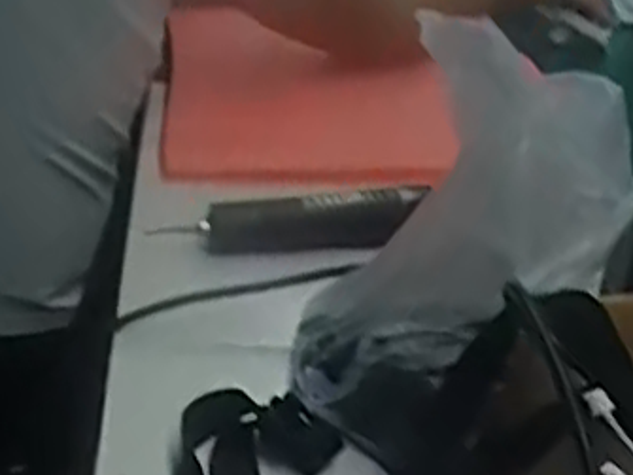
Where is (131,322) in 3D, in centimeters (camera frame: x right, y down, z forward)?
(-11.0, 5.1, 66.1)

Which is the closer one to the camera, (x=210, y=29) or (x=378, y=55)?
(x=210, y=29)

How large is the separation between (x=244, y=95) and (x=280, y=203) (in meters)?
0.326

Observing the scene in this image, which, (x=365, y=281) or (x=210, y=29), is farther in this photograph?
(x=210, y=29)

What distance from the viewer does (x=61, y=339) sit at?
1119mm

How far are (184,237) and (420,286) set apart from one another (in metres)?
0.244

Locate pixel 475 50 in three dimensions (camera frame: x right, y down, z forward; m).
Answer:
(0.070, -0.083, 0.505)

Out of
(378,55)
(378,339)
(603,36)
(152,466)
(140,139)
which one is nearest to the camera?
(152,466)

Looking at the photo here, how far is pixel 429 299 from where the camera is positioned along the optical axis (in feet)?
1.952

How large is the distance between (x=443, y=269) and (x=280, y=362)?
12.6 centimetres

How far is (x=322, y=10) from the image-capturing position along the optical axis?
1.129 metres

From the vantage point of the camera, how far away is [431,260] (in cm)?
57.4

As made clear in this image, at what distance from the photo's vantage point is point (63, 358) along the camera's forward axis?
115.3 cm

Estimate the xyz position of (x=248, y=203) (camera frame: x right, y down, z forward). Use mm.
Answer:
(-48, -24, 789)

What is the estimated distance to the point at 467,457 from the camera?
1.793 ft

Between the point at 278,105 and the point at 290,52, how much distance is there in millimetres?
53

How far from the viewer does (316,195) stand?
79.4 cm

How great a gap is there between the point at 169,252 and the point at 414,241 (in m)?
0.258

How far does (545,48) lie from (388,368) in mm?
824

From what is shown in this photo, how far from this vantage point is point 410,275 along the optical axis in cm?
58.6

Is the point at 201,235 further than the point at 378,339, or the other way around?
the point at 201,235

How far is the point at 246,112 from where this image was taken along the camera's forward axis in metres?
1.098

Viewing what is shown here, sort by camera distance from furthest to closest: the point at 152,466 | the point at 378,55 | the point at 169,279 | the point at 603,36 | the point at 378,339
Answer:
the point at 603,36 → the point at 378,55 → the point at 169,279 → the point at 378,339 → the point at 152,466
